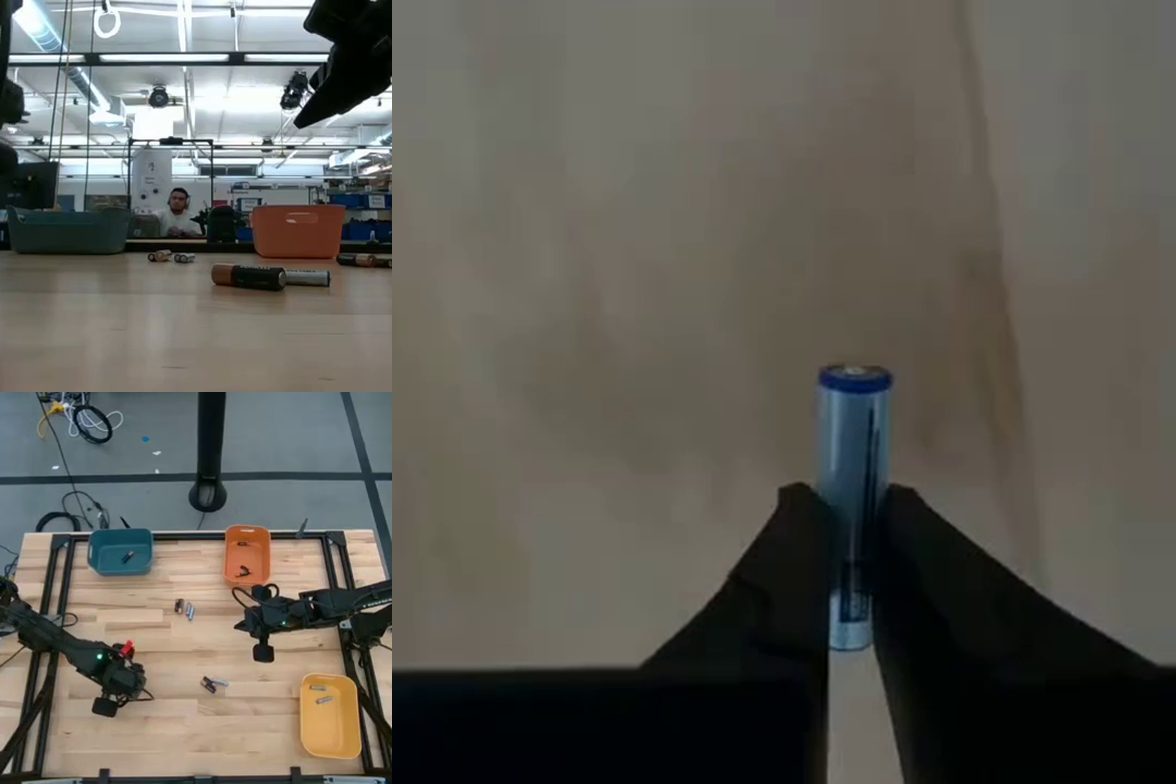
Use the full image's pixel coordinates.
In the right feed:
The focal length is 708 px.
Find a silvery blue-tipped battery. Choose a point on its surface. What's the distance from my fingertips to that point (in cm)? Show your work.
Where the fingertips would meet: pixel (846, 522), depth ≈ 11.0 cm
Silvery blue-tipped battery: pixel (850, 471), depth ≈ 9.8 cm
Ahead = object depth - fingertip depth = 9.8 - 11.0 = -1.2 cm
Right of the fingertips ≈ 0.0 cm
Down from the fingertips ≈ -0.9 cm
Distance = √(ahead² + right² + down²) = √((-1.2)² + 0.0² + (-0.9)²) = 1.5 cm
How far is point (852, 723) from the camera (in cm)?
13.6
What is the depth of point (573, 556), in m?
0.126
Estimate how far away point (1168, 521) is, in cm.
12.7
